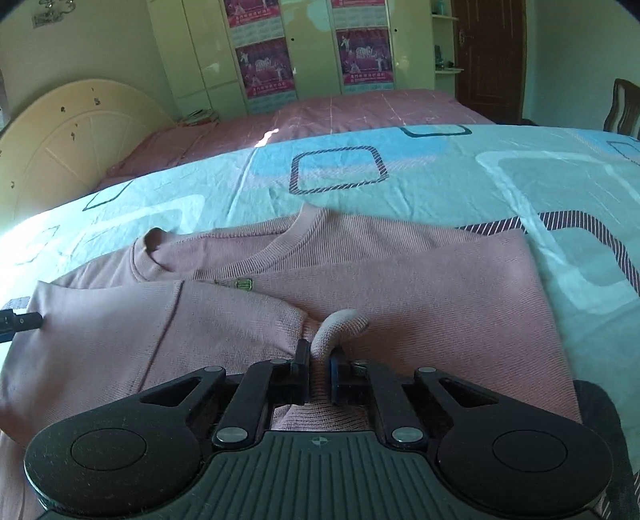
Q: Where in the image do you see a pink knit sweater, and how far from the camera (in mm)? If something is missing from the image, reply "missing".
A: [420, 288], 184 mm
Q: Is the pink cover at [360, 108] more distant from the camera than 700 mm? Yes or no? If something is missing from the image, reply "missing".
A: Yes.
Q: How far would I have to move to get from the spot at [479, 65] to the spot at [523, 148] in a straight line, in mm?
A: 2804 mm.
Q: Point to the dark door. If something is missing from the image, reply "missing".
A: [492, 60]
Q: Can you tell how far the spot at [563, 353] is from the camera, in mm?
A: 129 mm.
